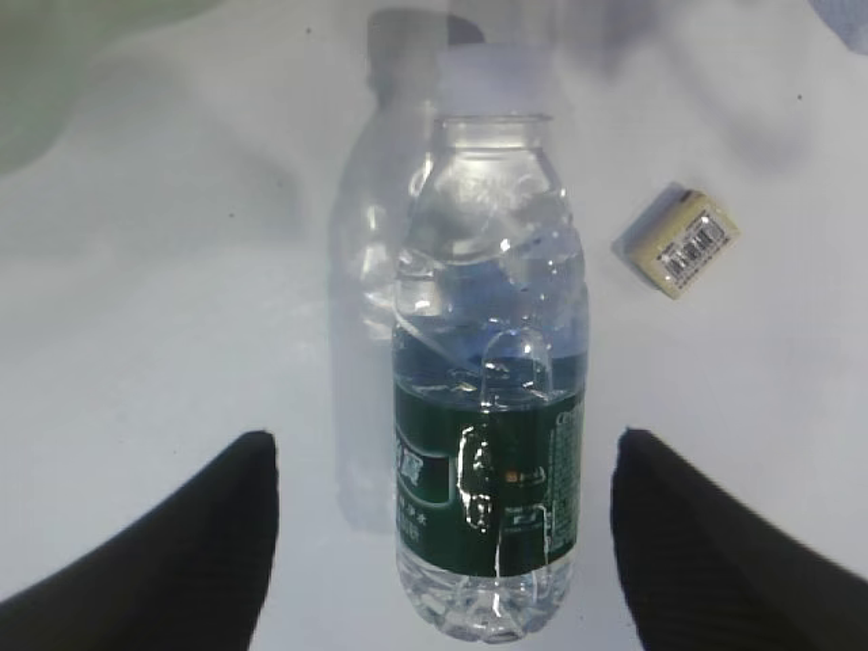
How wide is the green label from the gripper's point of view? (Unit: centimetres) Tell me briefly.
Something like 5.5 centimetres.
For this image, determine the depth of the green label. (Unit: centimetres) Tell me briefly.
Roughly 19.0 centimetres from the viewpoint.
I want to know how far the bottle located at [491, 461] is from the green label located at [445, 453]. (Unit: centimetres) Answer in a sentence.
It's about 1.3 centimetres.
